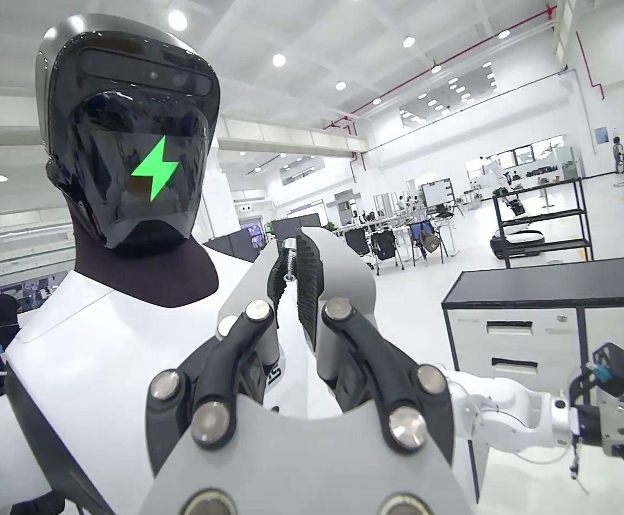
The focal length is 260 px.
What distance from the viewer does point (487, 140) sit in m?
5.699

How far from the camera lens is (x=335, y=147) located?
6864 mm

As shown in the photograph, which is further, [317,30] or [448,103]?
[448,103]

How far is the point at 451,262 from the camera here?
409.9cm

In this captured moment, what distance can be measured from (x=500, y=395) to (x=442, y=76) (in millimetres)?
7446

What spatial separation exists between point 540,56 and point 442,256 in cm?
503.8

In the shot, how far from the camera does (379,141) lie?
7165 mm

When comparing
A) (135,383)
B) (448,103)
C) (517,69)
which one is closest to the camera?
(135,383)

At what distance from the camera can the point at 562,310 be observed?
2.196 ft

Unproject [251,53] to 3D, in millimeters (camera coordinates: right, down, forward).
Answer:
(-1048, -3388, 4145)

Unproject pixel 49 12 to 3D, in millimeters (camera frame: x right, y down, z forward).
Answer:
(-2830, -2630, 2370)

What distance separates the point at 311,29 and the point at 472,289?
4842 mm

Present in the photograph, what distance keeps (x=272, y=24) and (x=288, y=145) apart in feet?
8.059

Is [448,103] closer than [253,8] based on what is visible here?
No

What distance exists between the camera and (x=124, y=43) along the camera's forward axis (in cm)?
18.9

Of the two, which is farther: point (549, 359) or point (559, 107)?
point (559, 107)

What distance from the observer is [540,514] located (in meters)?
0.410

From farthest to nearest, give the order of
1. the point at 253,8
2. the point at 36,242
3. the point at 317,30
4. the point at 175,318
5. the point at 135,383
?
the point at 36,242 → the point at 317,30 → the point at 253,8 → the point at 175,318 → the point at 135,383

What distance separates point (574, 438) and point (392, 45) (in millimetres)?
6307

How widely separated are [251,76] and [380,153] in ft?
12.964

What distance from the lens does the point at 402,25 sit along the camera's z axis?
13.975 feet

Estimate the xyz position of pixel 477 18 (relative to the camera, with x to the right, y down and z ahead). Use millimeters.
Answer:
(3109, -4492, 4424)

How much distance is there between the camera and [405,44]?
4698 millimetres
